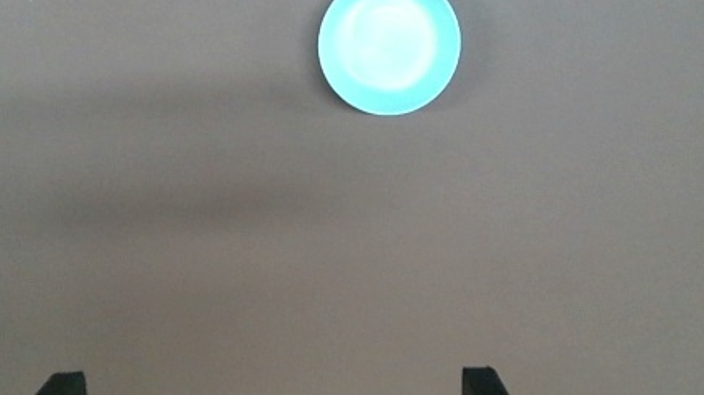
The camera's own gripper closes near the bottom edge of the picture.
Prompt: Robot: what's my move to the blue bowl seen at [388, 43] in my own frame, on all axes, in cm?
Response: 7.9 cm right; 10.6 cm up; 42.7 cm forward

